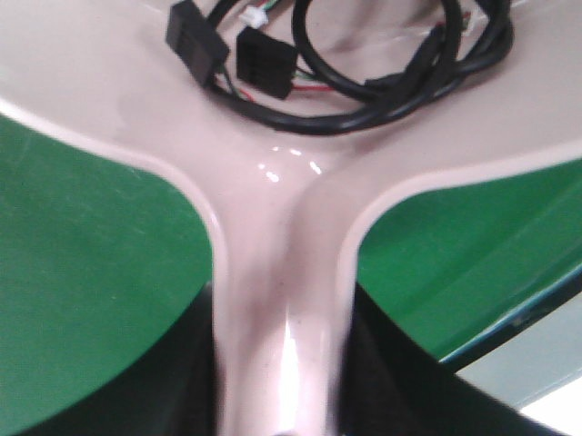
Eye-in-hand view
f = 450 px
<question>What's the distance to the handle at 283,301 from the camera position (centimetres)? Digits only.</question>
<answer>10.7</answer>
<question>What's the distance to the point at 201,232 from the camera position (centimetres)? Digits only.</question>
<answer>20.7</answer>
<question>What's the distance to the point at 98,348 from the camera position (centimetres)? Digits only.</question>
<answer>27.0</answer>
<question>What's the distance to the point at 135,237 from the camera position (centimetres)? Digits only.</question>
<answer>21.3</answer>
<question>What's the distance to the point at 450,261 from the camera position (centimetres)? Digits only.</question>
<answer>19.6</answer>
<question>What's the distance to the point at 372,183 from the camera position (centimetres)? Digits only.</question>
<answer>11.4</answer>
